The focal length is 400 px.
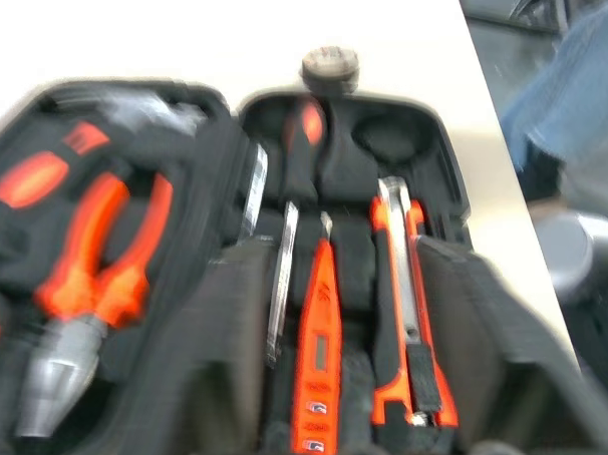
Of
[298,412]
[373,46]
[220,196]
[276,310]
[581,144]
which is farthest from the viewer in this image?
[581,144]

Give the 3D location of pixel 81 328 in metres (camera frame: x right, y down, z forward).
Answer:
(-0.100, 0.045, 0.177)

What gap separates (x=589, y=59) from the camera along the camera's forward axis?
0.77 meters

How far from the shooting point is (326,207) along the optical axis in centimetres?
23.7

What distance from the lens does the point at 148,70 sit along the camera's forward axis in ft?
1.08

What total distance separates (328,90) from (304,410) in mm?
253

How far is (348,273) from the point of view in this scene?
0.658ft

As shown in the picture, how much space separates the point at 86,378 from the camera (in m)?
0.17

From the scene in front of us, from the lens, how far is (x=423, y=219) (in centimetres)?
22.9

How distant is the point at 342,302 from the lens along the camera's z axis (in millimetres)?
195

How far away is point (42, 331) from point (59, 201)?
0.08m

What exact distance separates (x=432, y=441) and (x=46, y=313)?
18.1 centimetres

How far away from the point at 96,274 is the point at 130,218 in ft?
0.13

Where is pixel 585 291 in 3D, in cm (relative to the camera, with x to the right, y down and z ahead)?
(26.9, 6.1, 37.1)

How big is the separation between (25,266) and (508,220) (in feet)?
0.91

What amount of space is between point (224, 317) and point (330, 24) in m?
0.38

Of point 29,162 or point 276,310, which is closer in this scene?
point 276,310

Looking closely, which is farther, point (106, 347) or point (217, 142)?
point (217, 142)

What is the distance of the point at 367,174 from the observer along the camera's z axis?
24.3 centimetres

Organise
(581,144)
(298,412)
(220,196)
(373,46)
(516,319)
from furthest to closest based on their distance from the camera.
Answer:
(581,144), (373,46), (220,196), (298,412), (516,319)

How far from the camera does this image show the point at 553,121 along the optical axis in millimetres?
849

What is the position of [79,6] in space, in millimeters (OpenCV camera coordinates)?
(-220, -217, 388)

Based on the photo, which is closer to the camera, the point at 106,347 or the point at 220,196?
the point at 106,347
